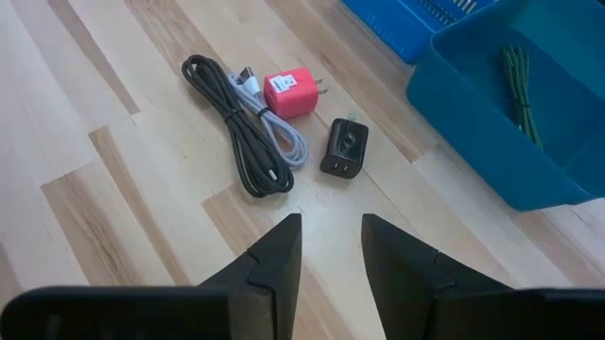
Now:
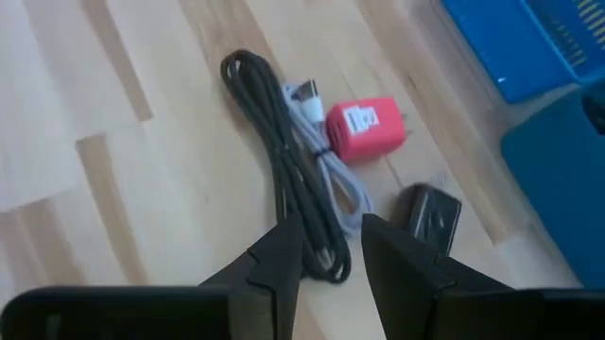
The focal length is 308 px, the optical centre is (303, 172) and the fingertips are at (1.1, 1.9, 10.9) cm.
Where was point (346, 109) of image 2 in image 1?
[271, 78]
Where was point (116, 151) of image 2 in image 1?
[118, 137]
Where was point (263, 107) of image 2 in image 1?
[215, 89]
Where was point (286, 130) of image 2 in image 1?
[234, 102]
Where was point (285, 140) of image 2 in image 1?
[233, 107]
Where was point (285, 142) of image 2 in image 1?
[233, 108]
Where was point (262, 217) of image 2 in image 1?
[226, 163]
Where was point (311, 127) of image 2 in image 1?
[251, 97]
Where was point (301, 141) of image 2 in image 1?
[246, 107]
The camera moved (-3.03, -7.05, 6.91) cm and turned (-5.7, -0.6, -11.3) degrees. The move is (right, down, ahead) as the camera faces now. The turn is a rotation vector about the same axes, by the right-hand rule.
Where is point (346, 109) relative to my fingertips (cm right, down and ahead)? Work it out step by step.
In image 1: (271, 78)
Lens distortion: small
Without the rotation = (271, 78) rotated by (5.7, 0.6, 11.3) degrees = (296, 39)
Disparity in y = 39 - 109 = -70 px
Pixels from centre = 39 - 172 = -133 px
Depth = (focal length * move down - pixels from centre * move ahead) / disparity = (308 * (-7.05) - (-133) * 6.91) / (-70) = (-2171.4 - (-919.03)) / (-70) = -1252.37 / (-70) = 17.9 cm
Right of the camera = (x - centre x) * depth / focal length = (346 - 303) * 17.9 / 308 = 2.5 cm
Down from the camera = (y - centre y) * depth / focal length = (109 - 172) * 17.9 / 308 = -3.7 cm
From the fingertips = (right, down, depth) - fingertips = (2.5, -3.7, 17.9) - (1.1, 1.9, 10.9) = (1.4, -5.6, 7.0) cm
Would the fingertips close on that exact spot? no
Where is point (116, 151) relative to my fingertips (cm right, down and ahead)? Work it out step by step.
In image 1: (118, 137)
Lens distortion: small
Without the rotation = (118, 137) rotated by (5.7, 0.6, 11.3) degrees = (132, 70)
Disparity in y = 70 - 151 = -81 px
Pixels from centre = 70 - 172 = -102 px
Depth = (focal length * move down - pixels from centre * move ahead) / disparity = (308 * (-7.05) - (-102) * 6.91) / (-81) = (-2171.4 - (-704.82)) / (-81) = -1466.58 / (-81) = 18.1 cm
Right of the camera = (x - centre x) * depth / focal length = (116 - 303) * 18.1 / 308 = -11.0 cm
Down from the camera = (y - centre y) * depth / focal length = (151 - 172) * 18.1 / 308 = -1.2 cm
From the fingertips = (right, down, depth) - fingertips = (-11.0, -1.2, 18.1) - (1.1, 1.9, 10.9) = (-12.1, -3.1, 7.2) cm
Would the fingertips close on that exact spot? no
